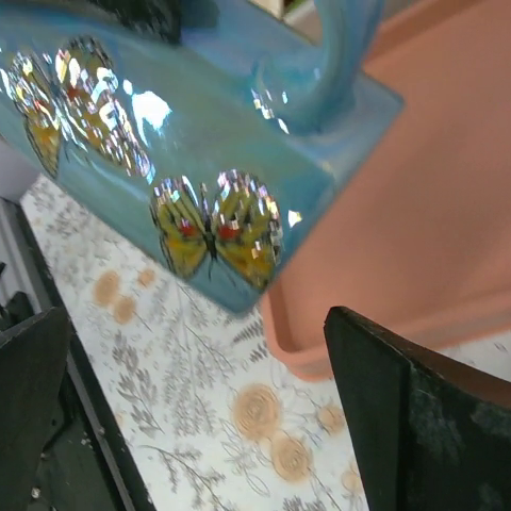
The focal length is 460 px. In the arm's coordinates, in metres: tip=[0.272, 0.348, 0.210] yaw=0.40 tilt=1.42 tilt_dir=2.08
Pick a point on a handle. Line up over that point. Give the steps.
Handle: pixel (306, 79)
Where the gripper would land: (375, 409)
Offset right in the picture ≈ 0.062 m (measured in the arm's xy plane; from this camera angle, the point appears left of the landing spot)
Offset up in the picture ≈ 0.025 m
Picture right, in the arm's axes = (cos(yaw), sin(yaw)) = (cos(0.40), sin(0.40)) = (0.921, 0.389)
Picture up, in the arm's axes = (-sin(yaw), cos(yaw)) = (-0.389, 0.921)
Move = offset right × picture right + offset up × picture up = 0.062 × (0.921, 0.389) + 0.025 × (-0.389, 0.921) = (0.047, 0.047) m
New position = tip + move = (0.272, 0.348) + (0.047, 0.047) = (0.319, 0.395) m
Distance to move = √(0.047² + 0.047²) = 0.066 m
Lined up already (within 0.02 m)? 0.066 ≥ 0.02, so no
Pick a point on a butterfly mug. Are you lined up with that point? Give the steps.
Butterfly mug: pixel (205, 135)
Where the gripper would land: (375, 409)
Offset right in the picture ≈ 0.036 m (measured in the arm's xy plane; from this camera angle, the point appears left of the landing spot)
Offset up in the picture ≈ 0.023 m
Picture right, in the arm's axes = (cos(yaw), sin(yaw)) = (cos(0.40), sin(0.40)) = (0.921, 0.389)
Picture up, in the arm's axes = (-sin(yaw), cos(yaw)) = (-0.389, 0.921)
Move = offset right × picture right + offset up × picture up = 0.036 × (0.921, 0.389) + 0.023 × (-0.389, 0.921) = (0.024, 0.035) m
New position = tip + move = (0.272, 0.348) + (0.024, 0.035) = (0.296, 0.383) m
Distance to move = √(0.024² + 0.035²) = 0.042 m
Lined up (within 0.02 m)? 0.042 ≥ 0.02, so no
